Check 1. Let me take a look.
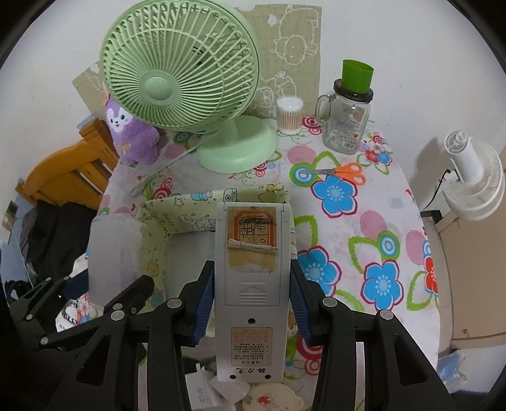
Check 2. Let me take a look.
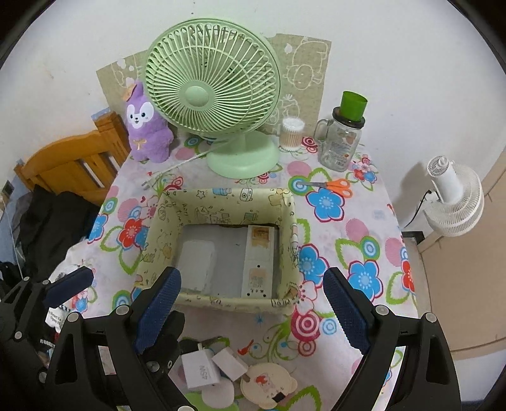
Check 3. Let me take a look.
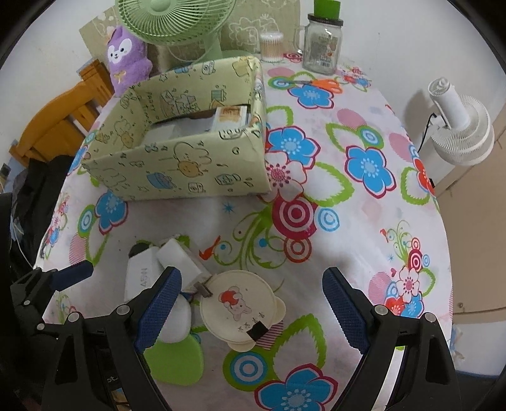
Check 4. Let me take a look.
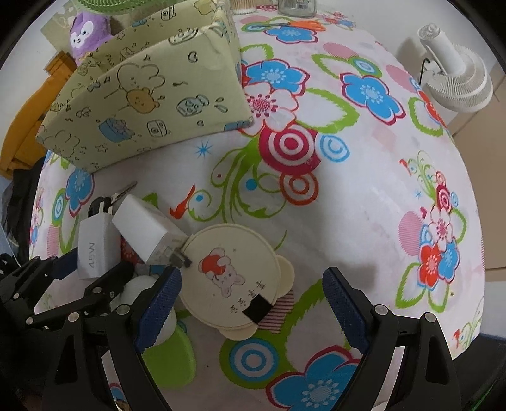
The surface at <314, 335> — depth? 5 inches.
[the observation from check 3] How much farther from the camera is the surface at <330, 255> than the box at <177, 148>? 2 inches.
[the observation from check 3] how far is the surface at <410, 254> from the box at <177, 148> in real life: 11 inches.
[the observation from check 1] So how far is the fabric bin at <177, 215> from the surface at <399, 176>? 17 inches.
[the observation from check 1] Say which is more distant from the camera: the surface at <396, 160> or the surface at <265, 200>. The surface at <396, 160>.
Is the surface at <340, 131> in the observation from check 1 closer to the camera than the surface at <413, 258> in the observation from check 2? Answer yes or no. Yes.
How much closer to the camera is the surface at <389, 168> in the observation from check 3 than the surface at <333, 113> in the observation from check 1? 3 inches.
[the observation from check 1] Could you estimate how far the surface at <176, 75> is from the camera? 6 inches.
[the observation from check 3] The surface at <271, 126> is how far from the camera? 10 inches.
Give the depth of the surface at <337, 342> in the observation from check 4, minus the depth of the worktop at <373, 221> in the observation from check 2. -9 inches.
